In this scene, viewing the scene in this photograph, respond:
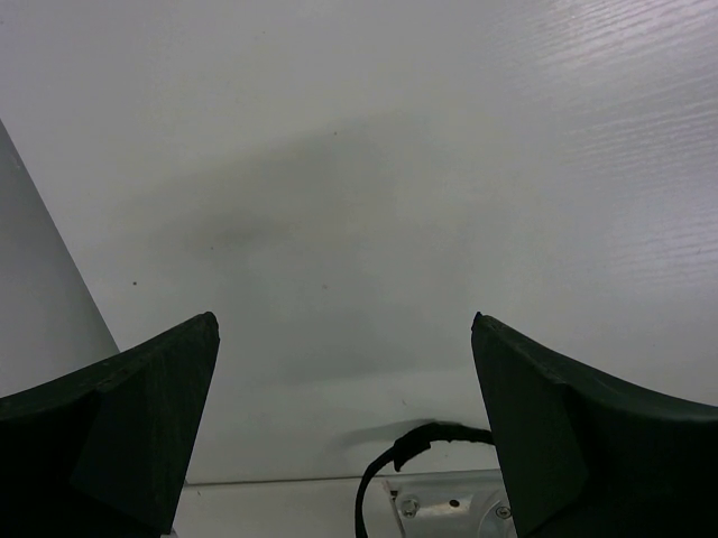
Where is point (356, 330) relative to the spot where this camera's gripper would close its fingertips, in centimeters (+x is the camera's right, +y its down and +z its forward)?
(0.2, 1.8, 11.5)

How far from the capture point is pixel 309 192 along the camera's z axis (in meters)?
0.240

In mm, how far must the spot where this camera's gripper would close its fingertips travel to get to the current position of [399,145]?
110

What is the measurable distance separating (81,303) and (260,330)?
0.183m

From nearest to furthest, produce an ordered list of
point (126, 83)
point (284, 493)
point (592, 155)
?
point (592, 155) < point (126, 83) < point (284, 493)

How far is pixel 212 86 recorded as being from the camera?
23.0cm

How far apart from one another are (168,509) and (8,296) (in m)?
0.299

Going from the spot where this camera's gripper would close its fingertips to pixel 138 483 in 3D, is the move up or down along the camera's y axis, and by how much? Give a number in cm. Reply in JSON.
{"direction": "down", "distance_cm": 2.9}

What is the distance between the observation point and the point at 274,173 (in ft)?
0.789

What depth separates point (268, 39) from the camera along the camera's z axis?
216 millimetres

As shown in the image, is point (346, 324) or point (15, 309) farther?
point (15, 309)

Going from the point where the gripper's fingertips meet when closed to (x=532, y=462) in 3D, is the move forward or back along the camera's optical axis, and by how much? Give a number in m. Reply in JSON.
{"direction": "back", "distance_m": 0.051}

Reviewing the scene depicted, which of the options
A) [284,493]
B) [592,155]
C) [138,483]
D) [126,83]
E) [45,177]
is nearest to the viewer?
[138,483]

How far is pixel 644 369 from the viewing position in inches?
9.16

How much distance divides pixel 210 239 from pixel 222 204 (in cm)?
2.4

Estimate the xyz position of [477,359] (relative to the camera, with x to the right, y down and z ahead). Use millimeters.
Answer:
(37, 29, 144)

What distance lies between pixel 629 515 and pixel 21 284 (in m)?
0.394

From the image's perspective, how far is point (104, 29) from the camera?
0.232 m

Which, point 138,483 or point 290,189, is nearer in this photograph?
point 138,483

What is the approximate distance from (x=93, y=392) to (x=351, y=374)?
0.669 feet

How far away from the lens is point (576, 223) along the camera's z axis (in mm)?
214

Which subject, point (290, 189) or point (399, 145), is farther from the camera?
point (290, 189)

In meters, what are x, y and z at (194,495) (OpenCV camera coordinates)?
(-0.133, 0.178, 0.342)

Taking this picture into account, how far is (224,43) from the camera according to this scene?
221 mm

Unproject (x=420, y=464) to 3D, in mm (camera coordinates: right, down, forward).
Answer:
(37, 129, 288)

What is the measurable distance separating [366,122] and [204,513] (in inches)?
12.72

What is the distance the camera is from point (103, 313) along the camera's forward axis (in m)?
0.304
